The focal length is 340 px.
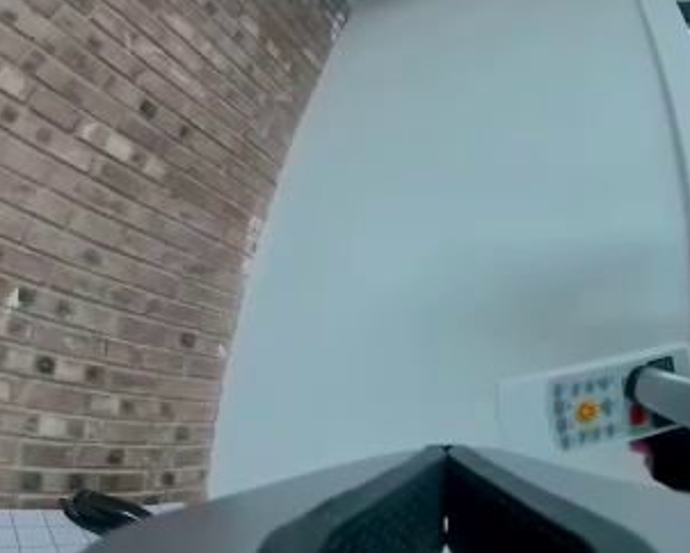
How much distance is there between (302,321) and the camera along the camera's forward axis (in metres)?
0.835

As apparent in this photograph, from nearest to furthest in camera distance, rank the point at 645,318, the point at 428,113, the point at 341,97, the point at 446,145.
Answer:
the point at 645,318 → the point at 446,145 → the point at 428,113 → the point at 341,97

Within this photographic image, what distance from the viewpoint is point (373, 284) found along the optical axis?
744mm

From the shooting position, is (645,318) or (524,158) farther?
(524,158)

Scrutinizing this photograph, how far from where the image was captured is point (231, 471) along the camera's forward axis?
835 mm

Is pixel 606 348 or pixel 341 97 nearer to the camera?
pixel 606 348

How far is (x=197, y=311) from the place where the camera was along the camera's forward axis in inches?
35.31

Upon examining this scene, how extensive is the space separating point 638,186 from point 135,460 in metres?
1.220

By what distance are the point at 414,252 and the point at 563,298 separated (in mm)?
314

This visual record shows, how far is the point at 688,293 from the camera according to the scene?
0.367 meters

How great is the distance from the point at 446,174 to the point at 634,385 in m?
0.640

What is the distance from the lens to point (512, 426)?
197mm

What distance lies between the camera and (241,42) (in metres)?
0.933

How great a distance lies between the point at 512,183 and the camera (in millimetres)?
620

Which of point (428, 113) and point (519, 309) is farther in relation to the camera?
point (428, 113)

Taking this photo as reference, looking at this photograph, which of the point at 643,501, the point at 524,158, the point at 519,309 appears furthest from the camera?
the point at 524,158

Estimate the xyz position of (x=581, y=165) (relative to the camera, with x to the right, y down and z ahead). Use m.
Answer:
(0.443, -0.221, 0.543)

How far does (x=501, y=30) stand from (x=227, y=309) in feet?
3.577

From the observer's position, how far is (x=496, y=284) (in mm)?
578

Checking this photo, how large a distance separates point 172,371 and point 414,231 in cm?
67.1

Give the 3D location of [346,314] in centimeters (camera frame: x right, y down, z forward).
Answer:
(0.1, 8.2, 76.3)

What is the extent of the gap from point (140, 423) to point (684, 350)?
0.981m

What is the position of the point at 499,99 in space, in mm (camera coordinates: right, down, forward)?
(346, -428, 708)
